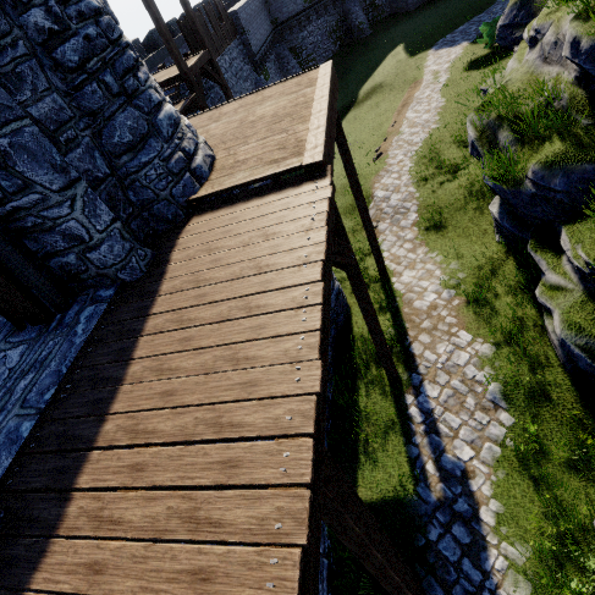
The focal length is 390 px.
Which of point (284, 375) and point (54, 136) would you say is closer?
point (284, 375)

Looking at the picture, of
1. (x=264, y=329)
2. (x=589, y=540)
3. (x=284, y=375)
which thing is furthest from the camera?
(x=589, y=540)

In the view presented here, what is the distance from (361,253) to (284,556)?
38.8 ft

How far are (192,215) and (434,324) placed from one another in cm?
657

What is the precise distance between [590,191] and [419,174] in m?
7.64

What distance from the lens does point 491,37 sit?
65.1 feet

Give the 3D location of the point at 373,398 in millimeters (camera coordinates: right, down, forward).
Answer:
(1734, 2301, 9404)

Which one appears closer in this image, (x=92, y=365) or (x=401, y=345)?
(x=92, y=365)

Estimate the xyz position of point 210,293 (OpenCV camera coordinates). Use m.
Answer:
(-1.01, -0.06, 4.49)

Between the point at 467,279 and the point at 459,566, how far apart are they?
20.5ft

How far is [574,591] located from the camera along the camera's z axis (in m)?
6.13

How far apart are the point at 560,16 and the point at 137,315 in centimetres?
1076

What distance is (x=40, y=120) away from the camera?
4419mm

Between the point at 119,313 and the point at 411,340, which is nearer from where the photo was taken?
the point at 119,313

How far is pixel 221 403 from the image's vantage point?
3.39 m

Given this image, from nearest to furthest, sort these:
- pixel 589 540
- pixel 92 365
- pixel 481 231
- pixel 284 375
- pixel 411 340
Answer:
pixel 284 375
pixel 92 365
pixel 589 540
pixel 411 340
pixel 481 231

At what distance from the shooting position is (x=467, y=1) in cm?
2769

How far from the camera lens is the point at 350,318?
11.2 metres

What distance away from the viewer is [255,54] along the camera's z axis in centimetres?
2266

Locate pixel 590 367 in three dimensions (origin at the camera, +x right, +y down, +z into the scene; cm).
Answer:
(476, 110, 671)

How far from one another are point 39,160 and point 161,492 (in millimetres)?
3688

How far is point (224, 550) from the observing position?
8.44ft

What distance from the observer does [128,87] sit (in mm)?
5744
